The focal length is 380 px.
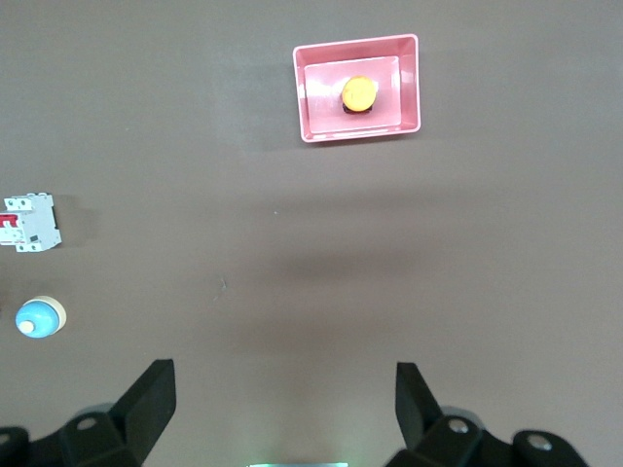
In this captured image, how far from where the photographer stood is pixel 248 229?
55.8cm

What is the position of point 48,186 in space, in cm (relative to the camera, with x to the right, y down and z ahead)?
(-39.0, -7.2, 54.7)

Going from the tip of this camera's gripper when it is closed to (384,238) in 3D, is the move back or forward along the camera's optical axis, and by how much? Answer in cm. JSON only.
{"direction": "forward", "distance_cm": 39.5}

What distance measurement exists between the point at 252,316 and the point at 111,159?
0.312 m

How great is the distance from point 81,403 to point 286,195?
0.510 meters

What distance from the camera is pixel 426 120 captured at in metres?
0.515

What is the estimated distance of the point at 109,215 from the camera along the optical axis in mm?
557

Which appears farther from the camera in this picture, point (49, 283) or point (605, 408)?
point (605, 408)

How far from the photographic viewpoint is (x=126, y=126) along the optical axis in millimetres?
524

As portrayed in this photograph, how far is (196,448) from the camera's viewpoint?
2.168 feet

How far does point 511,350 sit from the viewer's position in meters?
0.601

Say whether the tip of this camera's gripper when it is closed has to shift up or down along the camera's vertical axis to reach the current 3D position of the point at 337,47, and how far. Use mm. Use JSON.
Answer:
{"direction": "up", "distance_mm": 279}

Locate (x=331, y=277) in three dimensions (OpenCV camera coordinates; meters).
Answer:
(0.027, 0.065, 0.575)

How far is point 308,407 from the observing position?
634 millimetres

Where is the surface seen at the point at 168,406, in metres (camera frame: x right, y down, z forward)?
(-0.056, 0.067, 0.145)

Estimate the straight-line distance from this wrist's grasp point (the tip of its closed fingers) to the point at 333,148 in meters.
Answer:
0.408

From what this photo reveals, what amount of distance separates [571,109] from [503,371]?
40.9 centimetres

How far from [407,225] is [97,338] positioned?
0.525 meters

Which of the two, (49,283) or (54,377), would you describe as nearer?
(49,283)

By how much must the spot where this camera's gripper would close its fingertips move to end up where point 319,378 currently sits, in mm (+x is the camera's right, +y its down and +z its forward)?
(20, 178, 456)

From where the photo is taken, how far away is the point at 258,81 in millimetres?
507

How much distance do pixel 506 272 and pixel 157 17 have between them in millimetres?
609

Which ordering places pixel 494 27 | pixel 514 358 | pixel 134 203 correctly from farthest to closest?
pixel 514 358
pixel 134 203
pixel 494 27

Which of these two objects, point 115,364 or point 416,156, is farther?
point 115,364

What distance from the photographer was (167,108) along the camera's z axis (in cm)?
51.7

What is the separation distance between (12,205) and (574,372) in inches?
34.76

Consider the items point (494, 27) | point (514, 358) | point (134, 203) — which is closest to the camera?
point (494, 27)
